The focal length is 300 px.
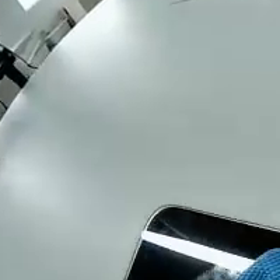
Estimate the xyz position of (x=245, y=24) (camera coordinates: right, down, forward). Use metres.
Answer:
(0.100, -0.129, 0.290)

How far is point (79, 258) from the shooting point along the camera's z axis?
0.22 m

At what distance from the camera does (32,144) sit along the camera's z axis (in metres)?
0.43

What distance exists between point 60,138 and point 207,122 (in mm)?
213

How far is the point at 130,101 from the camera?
0.31 m

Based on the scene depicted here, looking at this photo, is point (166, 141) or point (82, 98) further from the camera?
point (82, 98)

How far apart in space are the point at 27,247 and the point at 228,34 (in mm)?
303

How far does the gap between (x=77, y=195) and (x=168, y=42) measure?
0.20 m

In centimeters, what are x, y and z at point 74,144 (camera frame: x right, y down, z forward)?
(-7.5, 0.2, 33.2)

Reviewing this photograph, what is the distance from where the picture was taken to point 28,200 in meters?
0.34

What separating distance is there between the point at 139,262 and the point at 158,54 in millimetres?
247

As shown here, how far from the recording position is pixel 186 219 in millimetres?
175

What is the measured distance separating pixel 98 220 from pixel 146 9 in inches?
16.31

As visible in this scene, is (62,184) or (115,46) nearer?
(62,184)

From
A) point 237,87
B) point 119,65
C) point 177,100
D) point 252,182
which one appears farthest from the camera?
point 119,65

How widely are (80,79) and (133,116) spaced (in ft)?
0.68

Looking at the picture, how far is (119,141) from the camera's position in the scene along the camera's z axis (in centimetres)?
27.7

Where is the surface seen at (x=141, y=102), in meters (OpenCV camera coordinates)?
(0.001, -0.036, 0.295)

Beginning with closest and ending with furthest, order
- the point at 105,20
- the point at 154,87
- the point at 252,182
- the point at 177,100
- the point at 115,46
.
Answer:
the point at 252,182 → the point at 177,100 → the point at 154,87 → the point at 115,46 → the point at 105,20

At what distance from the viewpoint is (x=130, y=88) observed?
32.9cm

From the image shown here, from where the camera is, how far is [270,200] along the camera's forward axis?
0.15 m

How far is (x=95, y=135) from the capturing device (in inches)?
12.35

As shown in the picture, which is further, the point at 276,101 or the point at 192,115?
the point at 192,115
